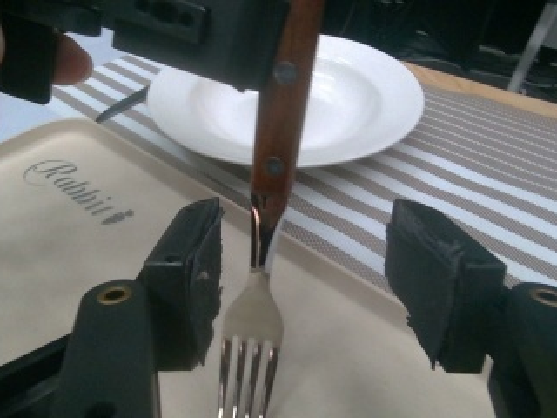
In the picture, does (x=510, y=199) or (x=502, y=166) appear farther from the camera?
(x=502, y=166)

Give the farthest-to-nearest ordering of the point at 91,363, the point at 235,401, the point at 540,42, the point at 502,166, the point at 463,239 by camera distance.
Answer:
the point at 540,42 → the point at 502,166 → the point at 235,401 → the point at 463,239 → the point at 91,363

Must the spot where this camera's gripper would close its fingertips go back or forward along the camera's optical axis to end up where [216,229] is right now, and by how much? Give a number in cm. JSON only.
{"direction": "back", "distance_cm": 1.9}

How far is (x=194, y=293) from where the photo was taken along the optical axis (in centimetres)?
7.6

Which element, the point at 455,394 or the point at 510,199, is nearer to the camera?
the point at 455,394

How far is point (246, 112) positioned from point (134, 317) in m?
0.280

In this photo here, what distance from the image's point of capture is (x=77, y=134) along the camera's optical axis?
0.303 m

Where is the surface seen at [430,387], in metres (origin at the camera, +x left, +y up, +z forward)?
(-0.068, -0.079, 0.169)

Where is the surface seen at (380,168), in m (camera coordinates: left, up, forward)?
(-0.075, 0.030, 0.281)

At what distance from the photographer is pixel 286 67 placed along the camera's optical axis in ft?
0.319

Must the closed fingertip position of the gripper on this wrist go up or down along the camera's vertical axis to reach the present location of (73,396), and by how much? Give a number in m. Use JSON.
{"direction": "down", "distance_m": 0.018}

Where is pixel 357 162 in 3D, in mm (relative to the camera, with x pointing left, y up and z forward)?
(-59, 34, 285)

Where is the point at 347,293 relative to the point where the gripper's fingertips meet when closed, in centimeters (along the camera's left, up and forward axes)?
(-3.0, -3.8, 8.8)

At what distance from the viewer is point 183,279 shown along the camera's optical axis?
0.238 ft

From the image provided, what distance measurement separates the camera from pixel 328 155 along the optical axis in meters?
0.237

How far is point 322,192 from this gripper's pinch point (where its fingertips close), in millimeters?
153

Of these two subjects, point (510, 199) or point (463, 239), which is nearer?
point (463, 239)

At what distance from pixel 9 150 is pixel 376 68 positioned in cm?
30.4

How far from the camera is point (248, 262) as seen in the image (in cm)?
21.6

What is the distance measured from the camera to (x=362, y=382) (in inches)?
6.71

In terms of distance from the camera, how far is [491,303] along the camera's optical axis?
7.5 cm

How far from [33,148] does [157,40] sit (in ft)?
0.849

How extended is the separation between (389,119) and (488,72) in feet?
5.710

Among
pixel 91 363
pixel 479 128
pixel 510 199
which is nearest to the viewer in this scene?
pixel 91 363

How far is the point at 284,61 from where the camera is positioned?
0.317ft

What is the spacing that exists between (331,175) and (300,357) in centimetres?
13.8

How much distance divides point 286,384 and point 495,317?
0.386 feet
